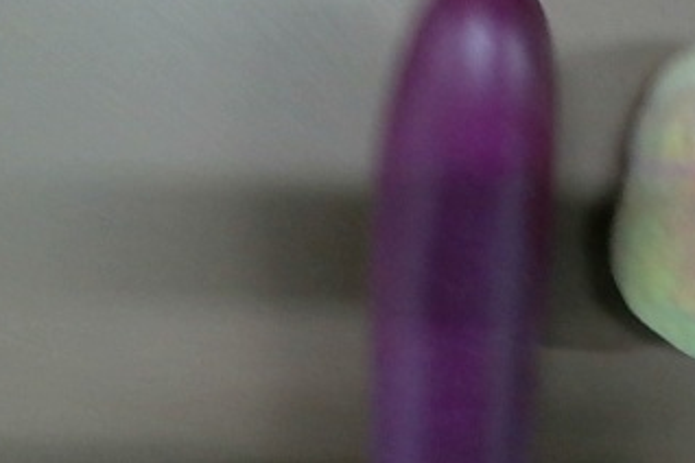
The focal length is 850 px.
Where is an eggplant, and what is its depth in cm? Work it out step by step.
Position in the image: (462, 372)
Endpoints: (372, 371), (533, 381)
Span in the image = √((533 − 372)² + (381 − 371)²) = 161 px
Physical span ≈ 3.6 cm
Distance from the camera = focal length × physical span ÷ span in the image = 850 × 3.6 ÷ 161 = 19.0 cm
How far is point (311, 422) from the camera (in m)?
0.221
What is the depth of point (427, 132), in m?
0.164
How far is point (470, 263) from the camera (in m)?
0.169
